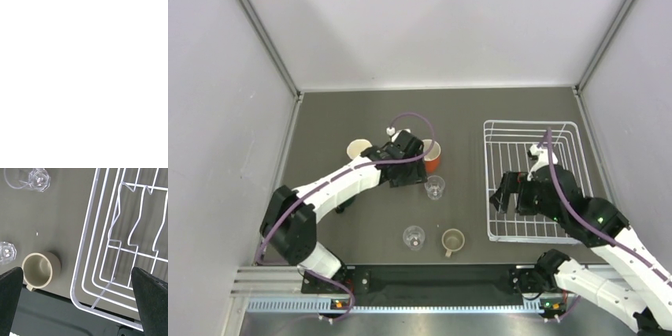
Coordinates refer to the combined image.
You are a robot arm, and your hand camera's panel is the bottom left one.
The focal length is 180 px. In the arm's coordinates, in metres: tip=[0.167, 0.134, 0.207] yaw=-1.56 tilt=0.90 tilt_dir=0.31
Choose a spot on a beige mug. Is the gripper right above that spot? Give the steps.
Beige mug: pixel (40, 268)
Going straight down, the gripper lands at: (115, 254)
Offset right in the picture ≈ -0.159 m
Offset up in the picture ≈ -0.035 m
Picture right, in the arm's axes = (cos(yaw), sin(yaw)) = (cos(-1.56), sin(-1.56)) = (0.011, -1.000)
Picture up, in the arm's axes = (-sin(yaw), cos(yaw)) = (1.000, 0.011)
Move = offset right × picture right + offset up × picture up = -0.159 × (0.011, -1.000) + (-0.035) × (1.000, 0.011) = (-0.037, 0.159) m
Goal = tip + move = (0.167, 0.134) + (-0.037, 0.159) = (0.130, 0.293) m
Distance to move = √((-0.037)² + 0.159²) = 0.163 m
Lined up (within 0.02 m)? 0.163 ≥ 0.02, so no
